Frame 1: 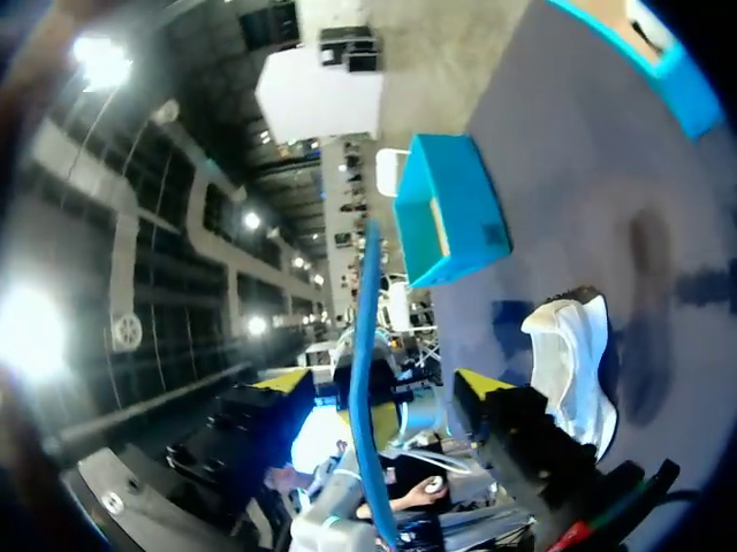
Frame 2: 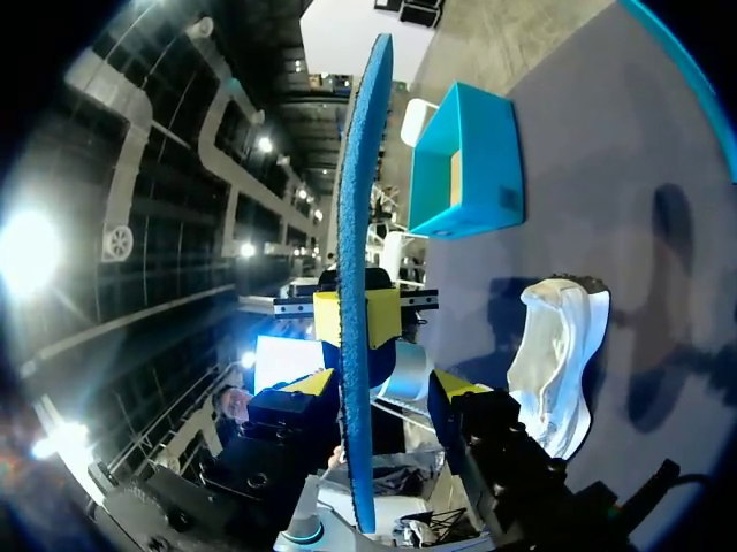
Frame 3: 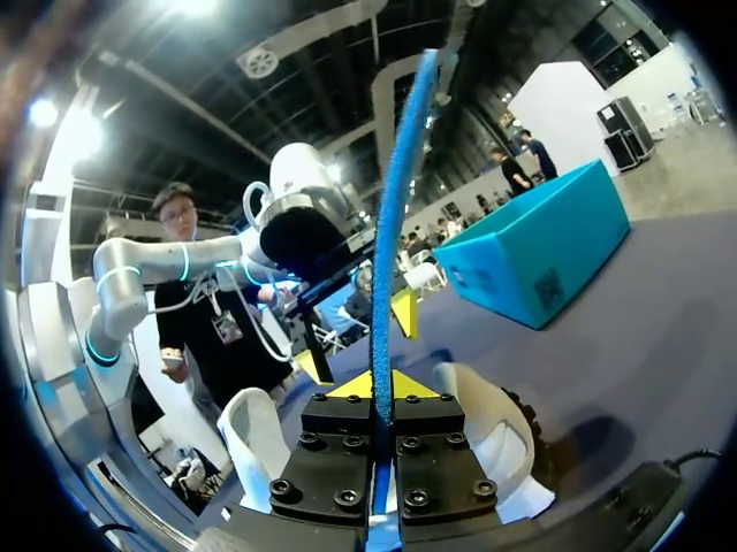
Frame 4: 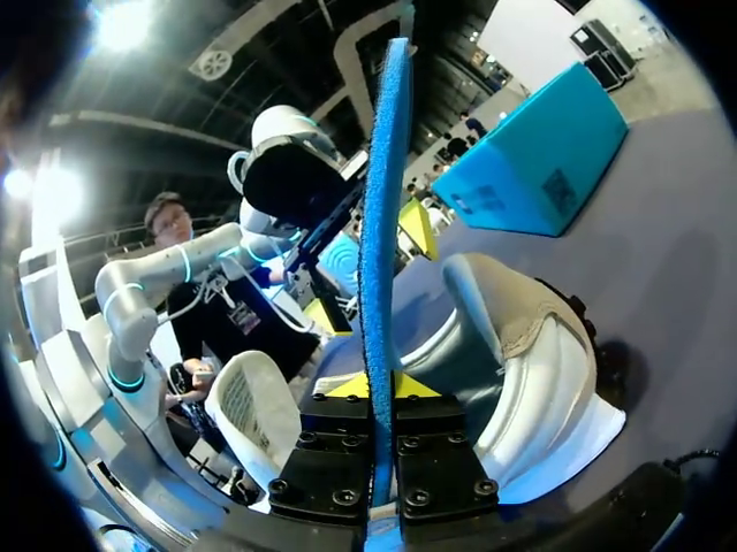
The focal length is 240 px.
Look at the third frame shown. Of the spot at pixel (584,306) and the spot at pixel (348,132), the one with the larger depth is the spot at pixel (348,132).
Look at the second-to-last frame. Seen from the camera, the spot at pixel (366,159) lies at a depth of 6.9 m.
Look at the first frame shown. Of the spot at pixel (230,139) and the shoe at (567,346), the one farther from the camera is the spot at pixel (230,139).
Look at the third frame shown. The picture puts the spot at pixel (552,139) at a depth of 3.7 m.
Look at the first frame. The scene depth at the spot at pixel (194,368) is 4.0 m.
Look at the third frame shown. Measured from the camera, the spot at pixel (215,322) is 0.7 m away.
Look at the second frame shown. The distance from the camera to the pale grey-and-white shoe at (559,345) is 0.2 m.
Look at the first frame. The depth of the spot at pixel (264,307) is 7.0 m.
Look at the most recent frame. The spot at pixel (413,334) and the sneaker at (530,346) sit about 0.3 m from each other.
